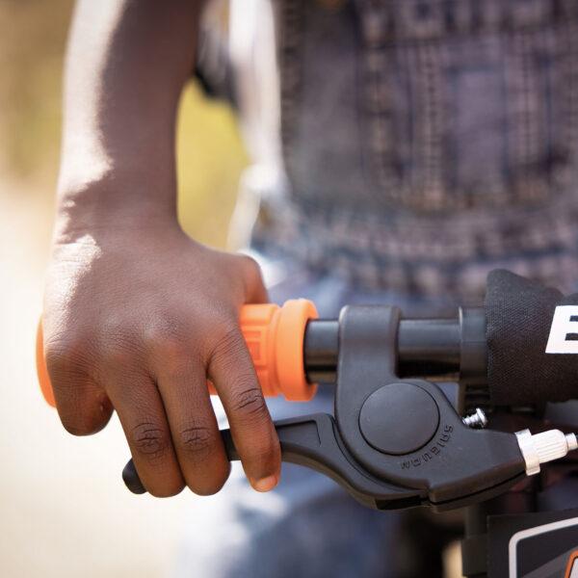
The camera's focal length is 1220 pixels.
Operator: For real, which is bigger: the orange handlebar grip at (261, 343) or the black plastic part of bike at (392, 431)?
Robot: The black plastic part of bike.
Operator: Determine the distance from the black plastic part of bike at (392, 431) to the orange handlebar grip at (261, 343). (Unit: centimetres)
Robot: 6.5 centimetres.
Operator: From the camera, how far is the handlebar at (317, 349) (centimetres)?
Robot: 48.3 centimetres.
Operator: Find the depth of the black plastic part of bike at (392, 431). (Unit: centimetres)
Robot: 45.7 centimetres.
